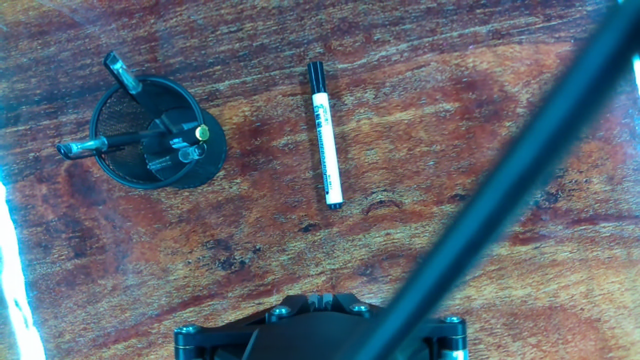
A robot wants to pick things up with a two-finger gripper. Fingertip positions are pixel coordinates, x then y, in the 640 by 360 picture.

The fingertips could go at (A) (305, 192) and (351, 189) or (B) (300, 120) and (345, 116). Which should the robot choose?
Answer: B

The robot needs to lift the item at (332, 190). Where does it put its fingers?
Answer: [[307, 138], [343, 133]]

